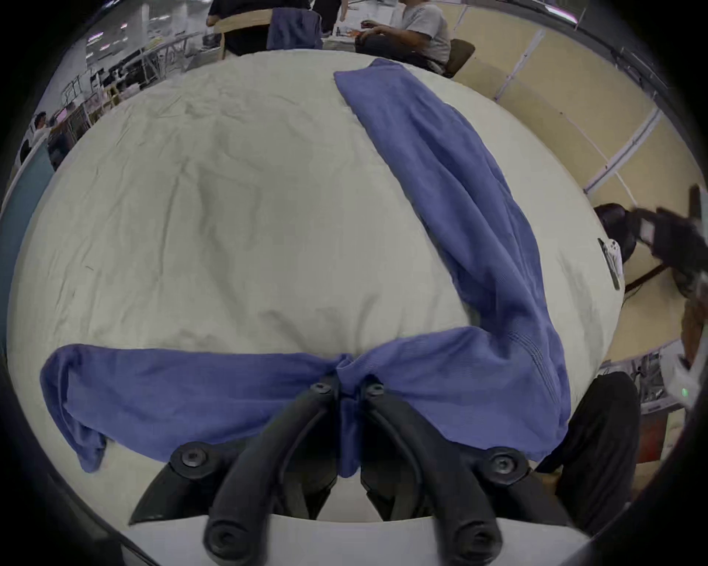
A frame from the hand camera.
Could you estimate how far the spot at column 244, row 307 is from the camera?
0.100 metres

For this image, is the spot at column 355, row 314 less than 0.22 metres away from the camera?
yes

